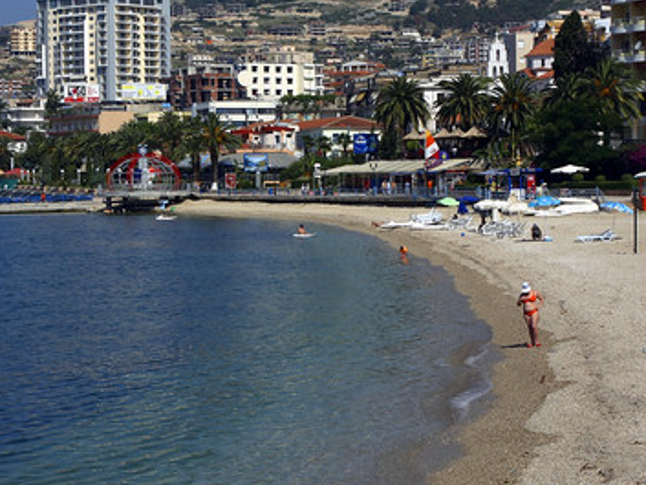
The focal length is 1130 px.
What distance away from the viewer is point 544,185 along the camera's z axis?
77.5 metres

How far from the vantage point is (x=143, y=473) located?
18380mm

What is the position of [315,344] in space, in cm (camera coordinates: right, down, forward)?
(-20, 272, 3010)

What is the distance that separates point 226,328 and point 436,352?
26.8 ft

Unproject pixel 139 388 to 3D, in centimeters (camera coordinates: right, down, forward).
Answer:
(-407, 325, 2507)

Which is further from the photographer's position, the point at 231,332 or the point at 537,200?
the point at 537,200

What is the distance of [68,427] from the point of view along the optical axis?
2169cm

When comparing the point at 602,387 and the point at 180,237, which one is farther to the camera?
the point at 180,237

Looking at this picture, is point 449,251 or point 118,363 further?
point 449,251

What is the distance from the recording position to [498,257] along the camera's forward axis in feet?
164

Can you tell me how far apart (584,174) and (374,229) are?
1482 centimetres

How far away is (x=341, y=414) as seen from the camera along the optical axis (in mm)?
21762

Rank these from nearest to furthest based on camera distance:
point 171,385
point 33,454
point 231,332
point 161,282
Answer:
point 33,454, point 171,385, point 231,332, point 161,282

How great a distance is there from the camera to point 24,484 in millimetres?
18045

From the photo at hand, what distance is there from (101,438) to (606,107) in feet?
207

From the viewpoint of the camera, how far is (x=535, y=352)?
26.7 m

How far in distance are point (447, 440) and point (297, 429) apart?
292 cm

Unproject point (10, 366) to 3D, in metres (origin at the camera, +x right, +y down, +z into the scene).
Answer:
(-7.95, 3.16, 28.50)

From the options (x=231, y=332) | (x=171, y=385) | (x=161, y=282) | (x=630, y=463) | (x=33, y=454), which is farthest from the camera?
(x=161, y=282)

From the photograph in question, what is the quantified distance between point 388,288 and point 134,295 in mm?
9930

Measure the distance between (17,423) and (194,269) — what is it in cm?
3139

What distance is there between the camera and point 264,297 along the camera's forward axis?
1634 inches

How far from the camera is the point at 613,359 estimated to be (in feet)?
79.2
